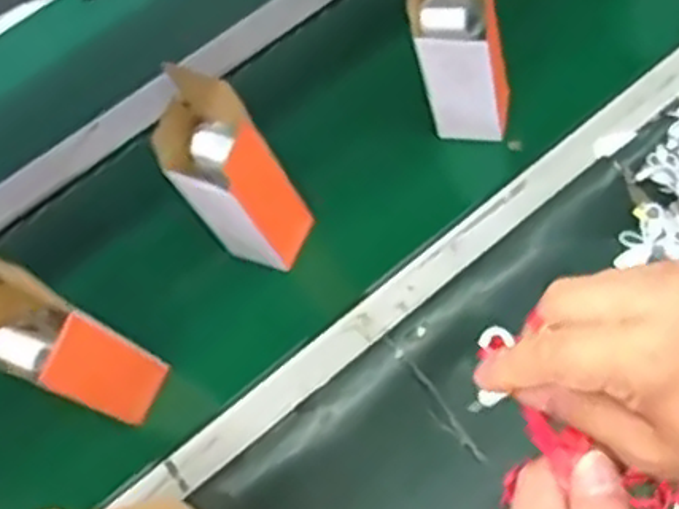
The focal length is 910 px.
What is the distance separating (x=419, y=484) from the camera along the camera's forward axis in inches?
31.78

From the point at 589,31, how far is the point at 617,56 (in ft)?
0.16

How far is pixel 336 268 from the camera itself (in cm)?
100.7

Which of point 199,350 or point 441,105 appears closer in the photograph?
point 441,105

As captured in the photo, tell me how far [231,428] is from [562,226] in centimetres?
34.1

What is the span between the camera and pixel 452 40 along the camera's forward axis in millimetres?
743

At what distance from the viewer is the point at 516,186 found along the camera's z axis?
877 millimetres

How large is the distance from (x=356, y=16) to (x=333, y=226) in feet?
0.73

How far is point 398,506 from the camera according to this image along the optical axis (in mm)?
805

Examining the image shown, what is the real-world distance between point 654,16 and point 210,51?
516 mm

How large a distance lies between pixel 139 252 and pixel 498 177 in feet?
1.27

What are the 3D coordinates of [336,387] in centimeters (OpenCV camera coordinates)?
(0.1, 11.5, 83.0)

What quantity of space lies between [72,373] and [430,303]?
0.30 metres

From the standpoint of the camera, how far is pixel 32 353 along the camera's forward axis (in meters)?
0.73

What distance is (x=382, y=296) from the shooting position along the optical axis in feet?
2.84

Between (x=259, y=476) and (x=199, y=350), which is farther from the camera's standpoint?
(x=199, y=350)

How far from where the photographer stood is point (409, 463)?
81.1cm

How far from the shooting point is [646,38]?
1.04m

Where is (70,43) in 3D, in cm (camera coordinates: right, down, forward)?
(-30.9, -25.0, 112.5)

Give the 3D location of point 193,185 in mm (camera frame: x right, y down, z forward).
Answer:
(-113, -57, 762)
